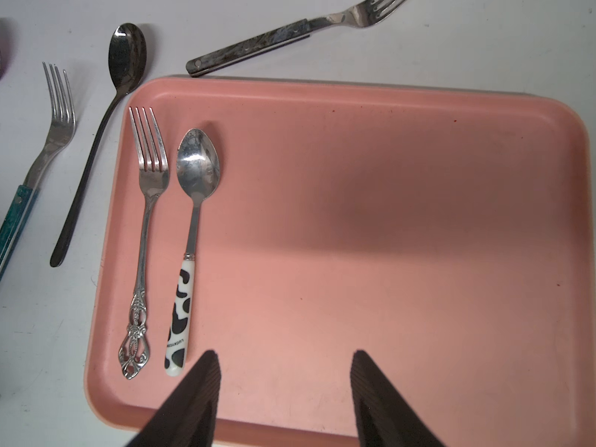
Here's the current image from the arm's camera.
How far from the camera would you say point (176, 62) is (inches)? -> Depth: 9.1 inches.
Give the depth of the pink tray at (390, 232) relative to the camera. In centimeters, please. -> 21.3 centimeters.
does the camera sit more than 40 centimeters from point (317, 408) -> no
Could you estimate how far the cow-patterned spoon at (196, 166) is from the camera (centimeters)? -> The depth is 20.2 centimeters.
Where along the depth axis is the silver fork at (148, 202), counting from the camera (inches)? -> The silver fork at (148, 202) sits about 8.3 inches away.
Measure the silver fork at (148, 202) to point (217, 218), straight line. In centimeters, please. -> I get 6.3 centimeters.
